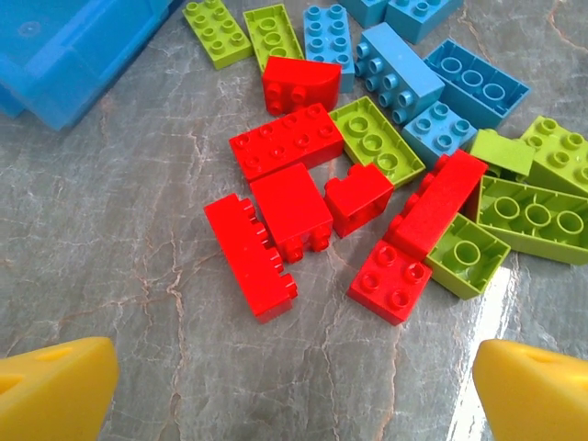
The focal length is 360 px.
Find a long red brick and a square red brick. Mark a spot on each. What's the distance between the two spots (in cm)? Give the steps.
Long red brick: pixel (250, 257), depth ≈ 18.0 cm
Square red brick: pixel (390, 280), depth ≈ 18.3 cm
Gap across the image ≈ 7.2 cm
Depth gap = 18.3 - 18.0 = 0.3 cm
Straight-line distance = √(gap across the image² + depth gap²) = √(7.2² + 0.3²) = 7.2 cm
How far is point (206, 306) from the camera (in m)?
0.201
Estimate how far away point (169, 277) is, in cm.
20.8
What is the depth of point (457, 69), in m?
0.236
